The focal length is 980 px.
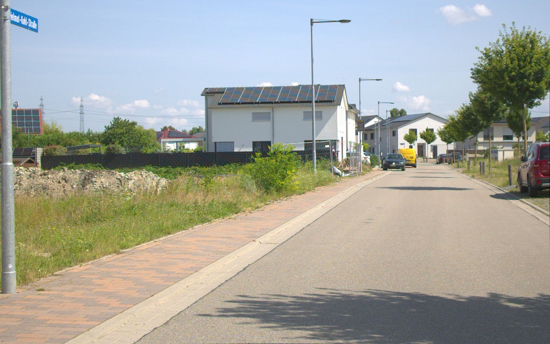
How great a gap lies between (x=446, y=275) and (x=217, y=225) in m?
7.79

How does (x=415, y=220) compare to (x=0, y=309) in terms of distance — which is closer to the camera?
(x=0, y=309)

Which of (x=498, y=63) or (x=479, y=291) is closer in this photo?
(x=479, y=291)

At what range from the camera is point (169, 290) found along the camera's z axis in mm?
10549

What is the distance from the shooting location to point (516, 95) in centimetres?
3623

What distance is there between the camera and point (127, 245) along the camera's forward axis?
48.3 feet

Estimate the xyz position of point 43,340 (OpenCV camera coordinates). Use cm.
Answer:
(-182, 135, 778)

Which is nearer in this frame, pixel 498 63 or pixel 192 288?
pixel 192 288

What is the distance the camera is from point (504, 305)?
9.99 m

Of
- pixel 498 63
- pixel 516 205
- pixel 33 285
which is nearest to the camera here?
pixel 33 285

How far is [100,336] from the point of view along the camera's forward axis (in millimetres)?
7919

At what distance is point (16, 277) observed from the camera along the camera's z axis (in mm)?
9906

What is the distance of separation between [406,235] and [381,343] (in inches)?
384

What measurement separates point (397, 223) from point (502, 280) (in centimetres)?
845

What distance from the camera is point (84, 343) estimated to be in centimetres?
768

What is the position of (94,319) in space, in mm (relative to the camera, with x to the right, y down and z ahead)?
(-1591, 1333, 8718)

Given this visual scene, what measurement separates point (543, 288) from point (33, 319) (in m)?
5.74

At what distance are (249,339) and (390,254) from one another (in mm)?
6733

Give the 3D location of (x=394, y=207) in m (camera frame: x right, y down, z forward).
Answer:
(3.15, 1.01, 25.42)

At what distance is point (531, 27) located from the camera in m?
36.0

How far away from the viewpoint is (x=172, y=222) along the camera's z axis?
1800 centimetres

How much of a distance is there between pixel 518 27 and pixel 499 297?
27.4 metres

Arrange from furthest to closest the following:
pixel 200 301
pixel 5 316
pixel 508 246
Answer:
pixel 508 246 > pixel 200 301 > pixel 5 316
